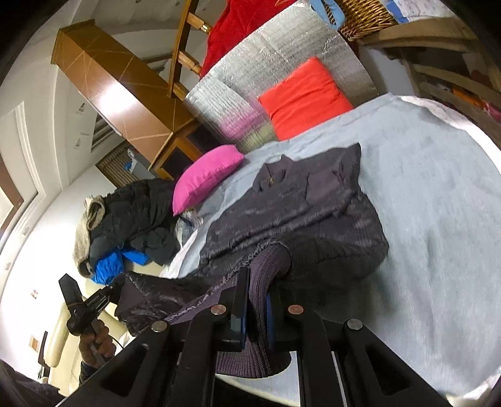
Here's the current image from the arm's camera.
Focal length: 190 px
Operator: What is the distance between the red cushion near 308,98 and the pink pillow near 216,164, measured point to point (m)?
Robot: Around 0.503 m.
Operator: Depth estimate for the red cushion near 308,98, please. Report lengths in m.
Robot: Around 0.703 m.
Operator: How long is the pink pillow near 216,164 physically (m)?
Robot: Around 0.382 m.
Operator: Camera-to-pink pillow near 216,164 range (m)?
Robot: Around 0.751 m.
